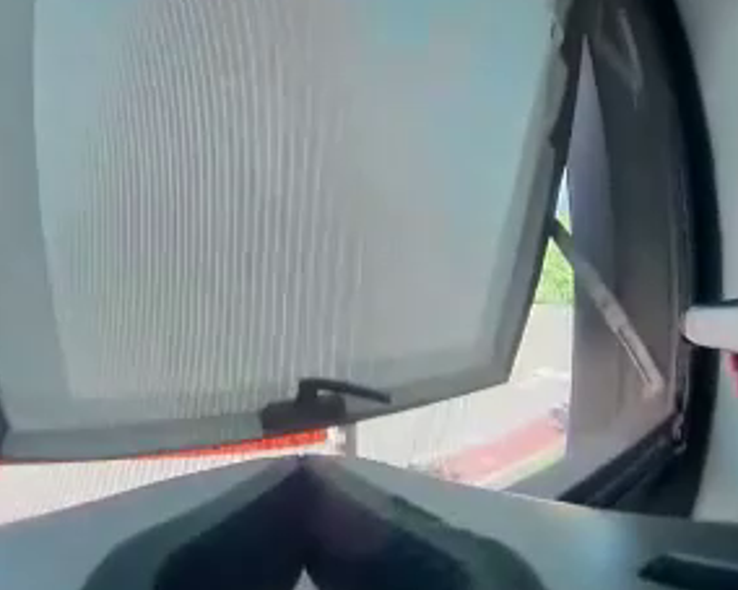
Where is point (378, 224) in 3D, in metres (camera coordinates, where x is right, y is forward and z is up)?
(0.013, 0.511, 0.092)

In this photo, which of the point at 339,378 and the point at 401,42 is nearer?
the point at 401,42

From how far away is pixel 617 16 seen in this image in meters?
0.47

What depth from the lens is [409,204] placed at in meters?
0.52

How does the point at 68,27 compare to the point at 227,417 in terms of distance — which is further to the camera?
the point at 227,417

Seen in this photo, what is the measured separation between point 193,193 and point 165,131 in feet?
0.24

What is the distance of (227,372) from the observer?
0.48m

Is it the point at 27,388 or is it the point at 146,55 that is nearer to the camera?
the point at 146,55

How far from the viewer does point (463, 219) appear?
0.58 m

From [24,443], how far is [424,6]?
747mm

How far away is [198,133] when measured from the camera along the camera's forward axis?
1.187 ft

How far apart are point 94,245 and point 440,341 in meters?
0.52

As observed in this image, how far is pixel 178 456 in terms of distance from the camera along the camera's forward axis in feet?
1.50

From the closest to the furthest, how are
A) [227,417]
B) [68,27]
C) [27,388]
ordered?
[68,27], [27,388], [227,417]

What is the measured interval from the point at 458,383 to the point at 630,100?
525 mm

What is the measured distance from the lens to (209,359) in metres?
0.47

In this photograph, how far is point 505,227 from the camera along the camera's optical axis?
24.80 inches

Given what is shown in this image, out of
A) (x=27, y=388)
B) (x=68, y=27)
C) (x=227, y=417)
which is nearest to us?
(x=68, y=27)

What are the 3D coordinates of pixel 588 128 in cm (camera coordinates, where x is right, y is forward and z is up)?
(37.0, 58.5, 26.3)

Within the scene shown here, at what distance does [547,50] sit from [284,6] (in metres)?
0.43

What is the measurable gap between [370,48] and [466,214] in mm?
276

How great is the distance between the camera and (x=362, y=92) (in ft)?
1.42

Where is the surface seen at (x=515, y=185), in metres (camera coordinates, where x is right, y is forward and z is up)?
(0.239, 0.608, 0.170)
